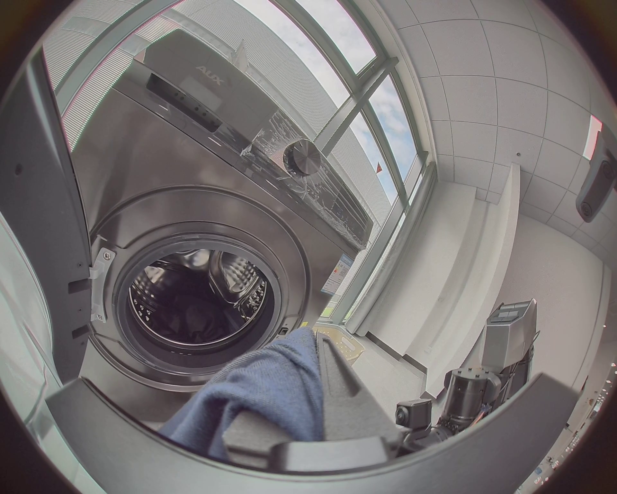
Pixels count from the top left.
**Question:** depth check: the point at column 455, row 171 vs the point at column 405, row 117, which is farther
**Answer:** point at column 455, row 171

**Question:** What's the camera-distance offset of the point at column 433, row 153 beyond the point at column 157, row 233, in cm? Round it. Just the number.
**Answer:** 176

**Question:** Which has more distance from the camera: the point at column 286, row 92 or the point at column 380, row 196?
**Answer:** point at column 380, row 196

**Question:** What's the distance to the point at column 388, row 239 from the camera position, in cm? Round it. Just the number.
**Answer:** 206

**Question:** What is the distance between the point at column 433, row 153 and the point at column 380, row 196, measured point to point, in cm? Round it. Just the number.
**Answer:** 128

